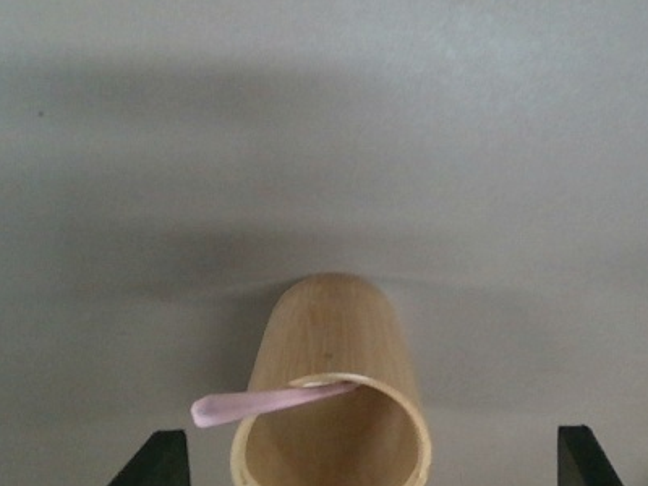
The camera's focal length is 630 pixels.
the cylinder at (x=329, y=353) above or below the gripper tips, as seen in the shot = Above
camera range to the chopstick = 0.209 metres
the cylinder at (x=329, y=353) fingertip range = 0.108 metres
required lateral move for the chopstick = Left
